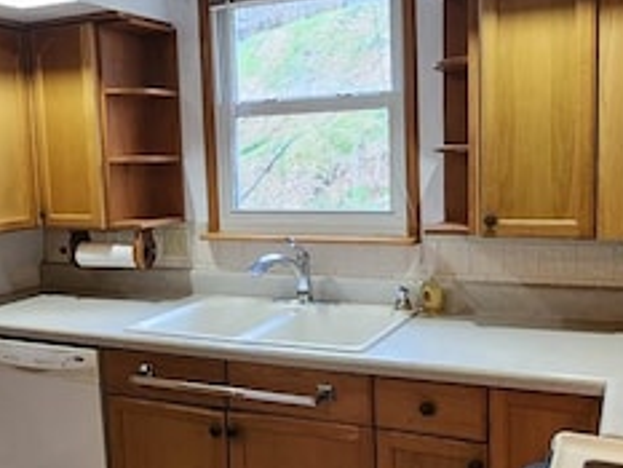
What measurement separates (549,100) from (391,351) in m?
0.82

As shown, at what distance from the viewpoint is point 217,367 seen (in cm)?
224

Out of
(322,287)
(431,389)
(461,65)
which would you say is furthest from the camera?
(322,287)

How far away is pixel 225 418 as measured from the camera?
2.24 m

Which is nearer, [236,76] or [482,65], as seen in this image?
[482,65]

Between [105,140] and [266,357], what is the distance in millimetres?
1132

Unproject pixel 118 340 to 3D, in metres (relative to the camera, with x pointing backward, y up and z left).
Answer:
(-2.36, -0.34, 0.61)

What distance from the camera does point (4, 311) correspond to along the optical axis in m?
2.81

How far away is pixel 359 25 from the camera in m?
2.70

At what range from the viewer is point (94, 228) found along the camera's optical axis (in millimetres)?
2903

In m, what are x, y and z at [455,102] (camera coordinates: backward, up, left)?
(-2.51, 0.43, -0.47)

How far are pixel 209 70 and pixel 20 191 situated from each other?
86 cm

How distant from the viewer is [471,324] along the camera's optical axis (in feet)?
7.83

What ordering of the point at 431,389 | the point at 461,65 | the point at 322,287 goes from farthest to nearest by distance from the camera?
the point at 322,287
the point at 461,65
the point at 431,389

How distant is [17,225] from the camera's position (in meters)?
2.85

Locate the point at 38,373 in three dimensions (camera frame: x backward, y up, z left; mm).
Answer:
(-2498, -464, 910)

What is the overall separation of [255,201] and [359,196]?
434mm

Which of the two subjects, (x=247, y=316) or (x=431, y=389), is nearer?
(x=431, y=389)

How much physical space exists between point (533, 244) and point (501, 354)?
21.8 inches

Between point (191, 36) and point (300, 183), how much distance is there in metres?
0.71

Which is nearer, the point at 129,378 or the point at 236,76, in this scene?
the point at 129,378

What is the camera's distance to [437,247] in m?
2.61

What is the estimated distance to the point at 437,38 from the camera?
2546 mm
